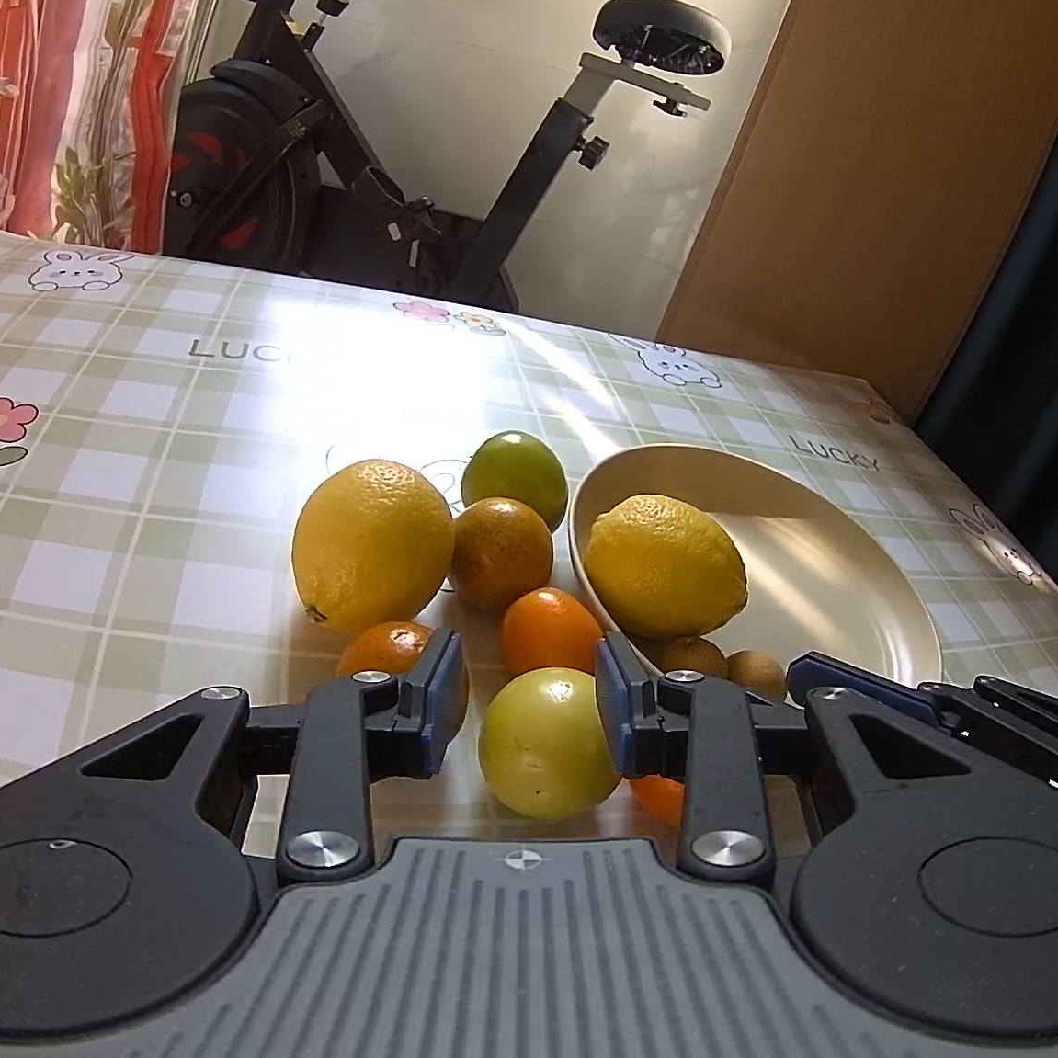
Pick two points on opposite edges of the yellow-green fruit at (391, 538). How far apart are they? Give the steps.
True size ≈ 5.4 cm
Endpoints: (293, 561), (452, 524)
Size in pixels = √((452 - 293)² + (561 - 524)²) = 163 px
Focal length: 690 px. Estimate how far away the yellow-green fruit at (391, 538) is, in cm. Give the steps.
Distance from the camera = focal length × true size / size in pixels = 690 × 5.4 / 163 = 22.9 cm
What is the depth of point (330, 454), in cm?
31.2
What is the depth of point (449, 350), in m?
0.433
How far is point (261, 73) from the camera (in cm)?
95.2
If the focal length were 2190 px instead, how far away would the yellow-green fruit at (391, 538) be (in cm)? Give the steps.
Distance from the camera = focal length × true size / size in pixels = 2190 × 5.4 / 163 = 72.6 cm
